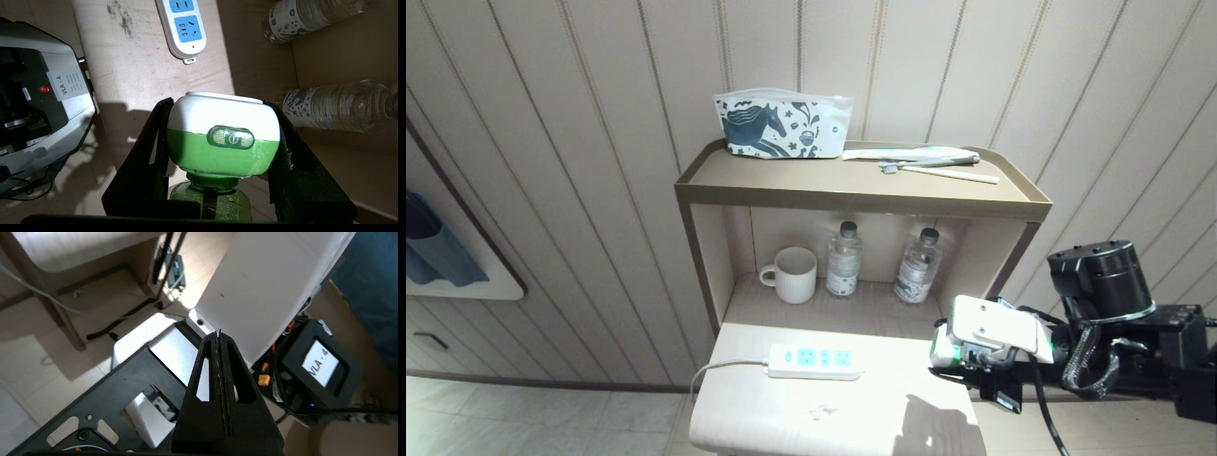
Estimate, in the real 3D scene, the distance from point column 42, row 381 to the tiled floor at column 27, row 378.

0.051 m

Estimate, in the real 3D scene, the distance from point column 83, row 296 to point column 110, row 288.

0.128 m

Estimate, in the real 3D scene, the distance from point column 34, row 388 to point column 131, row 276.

0.663 m

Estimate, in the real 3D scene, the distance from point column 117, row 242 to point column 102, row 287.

0.704 m

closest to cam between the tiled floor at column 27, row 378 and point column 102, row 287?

the tiled floor at column 27, row 378

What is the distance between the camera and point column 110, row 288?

0.988 m

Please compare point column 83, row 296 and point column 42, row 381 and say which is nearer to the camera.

point column 42, row 381

